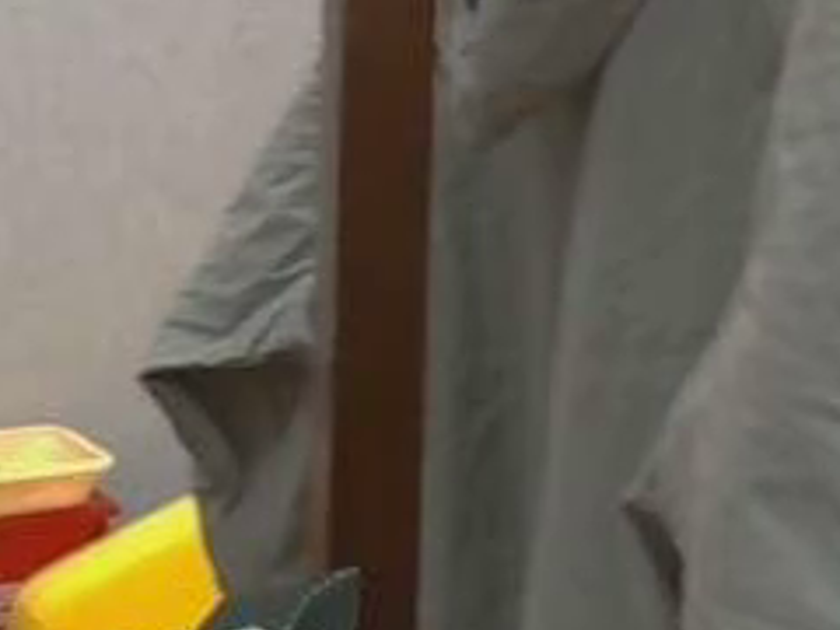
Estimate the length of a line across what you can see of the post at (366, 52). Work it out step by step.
True span ≈ 3.8 cm
Endpoints: (328, 51), (433, 54)
Span in pixels = √((433 − 328)² + (54 − 51)²) = 105 px
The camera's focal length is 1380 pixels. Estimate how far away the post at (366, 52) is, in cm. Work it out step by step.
Distance = focal length × true span / span in pixels = 1380 × 3.8 / 105 = 49.9 cm
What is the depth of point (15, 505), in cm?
170.6
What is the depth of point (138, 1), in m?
1.998
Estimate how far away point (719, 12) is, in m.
0.413
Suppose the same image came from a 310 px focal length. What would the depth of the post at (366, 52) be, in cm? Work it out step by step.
Distance = focal length × true span / span in pixels = 310 × 3.8 / 105 = 11.2 cm
